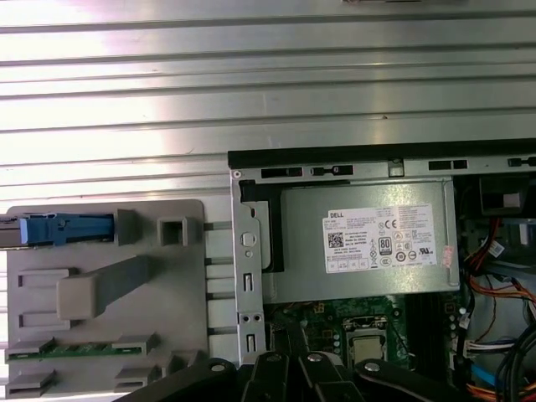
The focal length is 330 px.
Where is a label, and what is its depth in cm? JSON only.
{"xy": [365, 239], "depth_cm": 22.5}
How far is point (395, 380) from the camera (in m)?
0.098
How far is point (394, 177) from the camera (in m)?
0.220
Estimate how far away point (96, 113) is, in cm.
37.8
